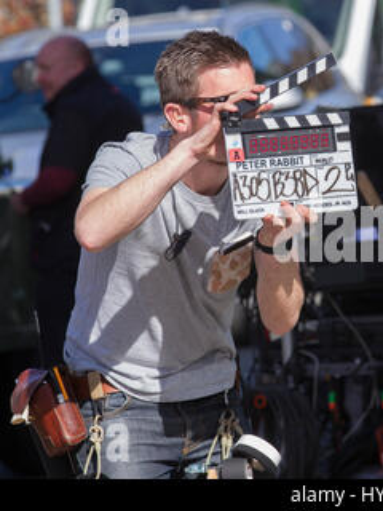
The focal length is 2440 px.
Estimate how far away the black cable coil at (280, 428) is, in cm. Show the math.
Edge pixels: (272, 383), (295, 478)
Physical size ≈ 38.3 cm
Size in the image = √((295 − 272)² + (478 − 383)²) = 98 px
Distance from the camera = focal length × physical size ÷ size in the image = 2440 × 38.3 ÷ 98 = 953.6 cm
